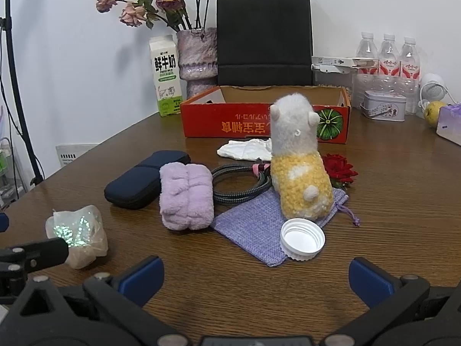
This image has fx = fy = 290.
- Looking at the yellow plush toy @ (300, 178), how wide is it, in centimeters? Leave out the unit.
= 5.4
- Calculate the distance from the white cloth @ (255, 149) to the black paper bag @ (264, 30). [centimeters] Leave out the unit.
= 38.9
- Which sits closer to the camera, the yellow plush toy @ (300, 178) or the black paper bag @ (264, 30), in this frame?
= yellow plush toy
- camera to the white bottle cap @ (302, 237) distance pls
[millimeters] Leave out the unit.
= 250
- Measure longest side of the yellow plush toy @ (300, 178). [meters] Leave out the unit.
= 0.127
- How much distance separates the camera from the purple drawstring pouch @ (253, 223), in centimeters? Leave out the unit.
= 29.6
